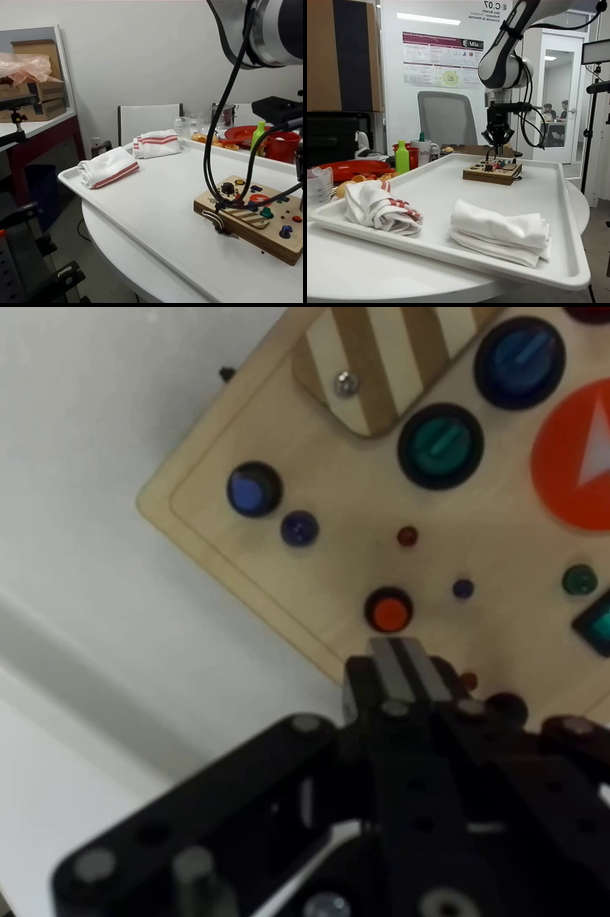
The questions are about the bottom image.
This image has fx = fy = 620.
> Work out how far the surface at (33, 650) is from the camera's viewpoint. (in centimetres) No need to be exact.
22 cm
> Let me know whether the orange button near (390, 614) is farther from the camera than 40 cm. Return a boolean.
false
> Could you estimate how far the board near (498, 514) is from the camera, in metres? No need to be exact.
0.17 m
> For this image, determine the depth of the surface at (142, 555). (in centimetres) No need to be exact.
21 cm
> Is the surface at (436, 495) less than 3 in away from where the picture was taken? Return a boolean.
false
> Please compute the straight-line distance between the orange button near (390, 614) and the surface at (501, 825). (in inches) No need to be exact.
3 in
